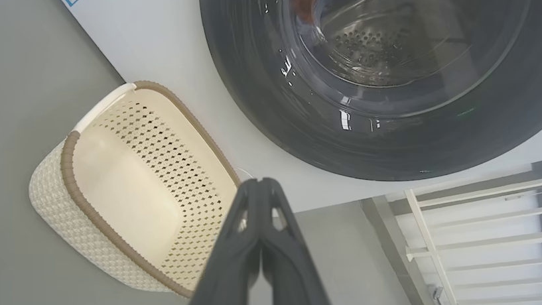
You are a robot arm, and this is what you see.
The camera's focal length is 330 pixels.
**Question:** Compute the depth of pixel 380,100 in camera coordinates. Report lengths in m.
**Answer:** Maybe 0.452m.

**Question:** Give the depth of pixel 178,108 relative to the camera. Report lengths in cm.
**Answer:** Looks like 46.8cm.

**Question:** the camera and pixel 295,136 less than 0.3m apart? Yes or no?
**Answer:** no

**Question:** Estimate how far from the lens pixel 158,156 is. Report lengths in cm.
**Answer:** The depth is 53.5cm.

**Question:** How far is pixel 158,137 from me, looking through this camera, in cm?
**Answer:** It's roughly 50.9cm from the lens.

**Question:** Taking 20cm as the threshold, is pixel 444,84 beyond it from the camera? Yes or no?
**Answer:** yes

